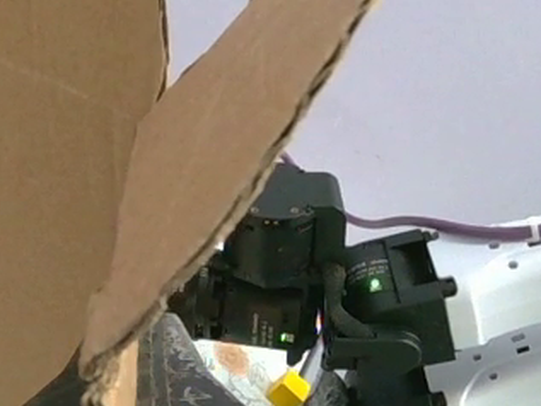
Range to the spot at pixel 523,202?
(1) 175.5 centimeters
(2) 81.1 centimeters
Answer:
2
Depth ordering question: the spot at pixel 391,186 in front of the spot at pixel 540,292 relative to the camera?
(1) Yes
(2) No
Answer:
2
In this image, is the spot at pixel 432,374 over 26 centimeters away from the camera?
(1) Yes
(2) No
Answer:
1
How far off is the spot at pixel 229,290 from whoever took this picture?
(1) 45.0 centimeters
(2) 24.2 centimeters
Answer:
1
